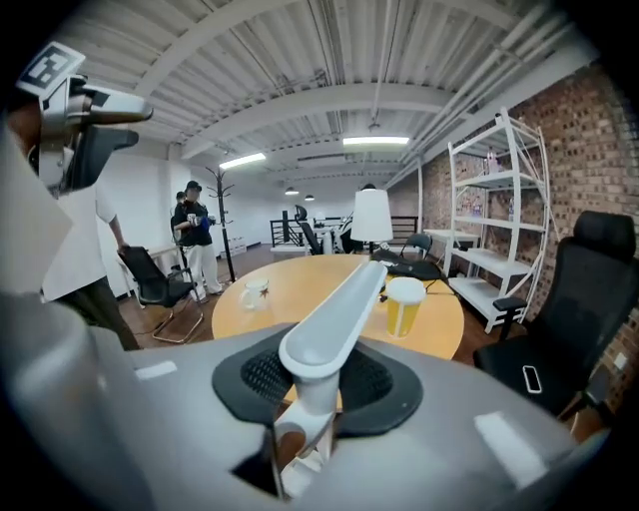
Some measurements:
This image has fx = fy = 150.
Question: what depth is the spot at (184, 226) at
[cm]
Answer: Roughly 135.5 centimetres from the viewpoint.

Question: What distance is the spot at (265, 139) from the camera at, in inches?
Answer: Around 111.4 inches.

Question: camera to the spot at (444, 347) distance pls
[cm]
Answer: About 25.0 centimetres.

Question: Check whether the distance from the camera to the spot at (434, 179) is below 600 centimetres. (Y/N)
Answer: Y

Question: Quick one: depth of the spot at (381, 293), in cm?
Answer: Roughly 52.1 centimetres.

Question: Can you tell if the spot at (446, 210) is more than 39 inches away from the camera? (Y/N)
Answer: Y

